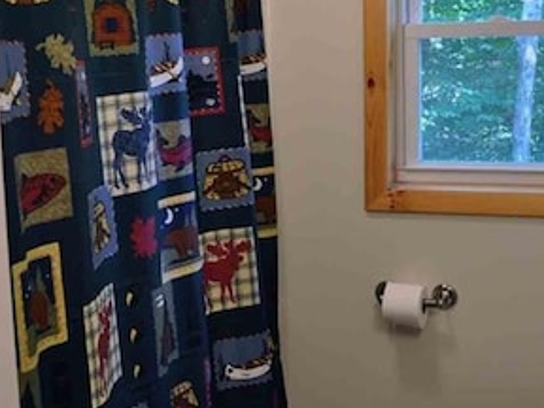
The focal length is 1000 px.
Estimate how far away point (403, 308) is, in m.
2.648
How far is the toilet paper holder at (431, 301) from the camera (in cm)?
268.9
